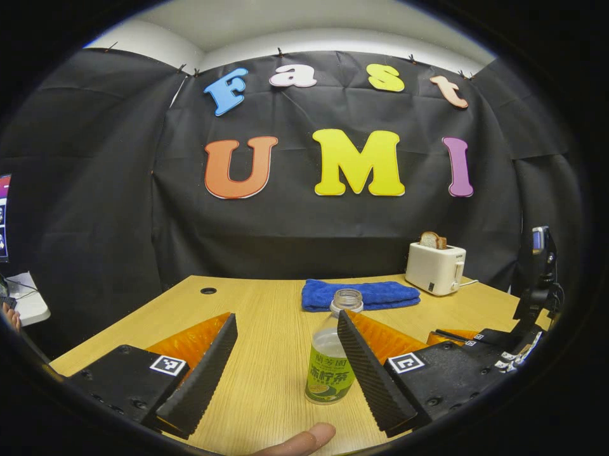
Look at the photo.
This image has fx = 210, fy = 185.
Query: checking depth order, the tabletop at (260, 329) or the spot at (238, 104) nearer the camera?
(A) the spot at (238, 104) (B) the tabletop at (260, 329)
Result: (B)
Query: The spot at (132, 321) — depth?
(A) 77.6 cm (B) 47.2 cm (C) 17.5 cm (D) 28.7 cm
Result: (D)
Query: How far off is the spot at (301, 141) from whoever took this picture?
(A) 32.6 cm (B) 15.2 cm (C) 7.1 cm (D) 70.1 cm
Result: (D)
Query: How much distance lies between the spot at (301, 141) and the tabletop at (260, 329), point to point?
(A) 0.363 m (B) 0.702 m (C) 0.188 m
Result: (B)
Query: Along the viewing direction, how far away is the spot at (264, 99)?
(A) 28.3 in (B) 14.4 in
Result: (A)
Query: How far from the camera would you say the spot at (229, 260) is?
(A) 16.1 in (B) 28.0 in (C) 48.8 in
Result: (B)
